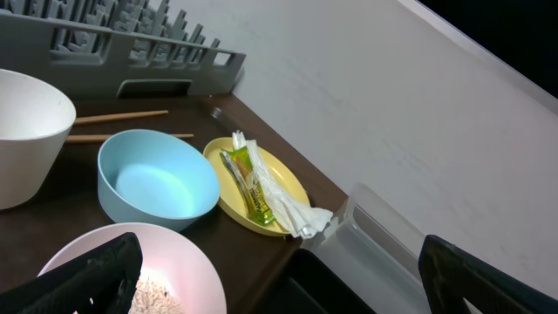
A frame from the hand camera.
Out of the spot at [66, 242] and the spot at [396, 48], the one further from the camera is the spot at [396, 48].
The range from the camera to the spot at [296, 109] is 0.63 meters.
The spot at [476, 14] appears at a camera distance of 0.48 meters.
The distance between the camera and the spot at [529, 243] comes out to 0.52 meters.
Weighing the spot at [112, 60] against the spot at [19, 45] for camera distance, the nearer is the spot at [19, 45].
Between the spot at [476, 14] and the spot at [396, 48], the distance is 0.13 meters.
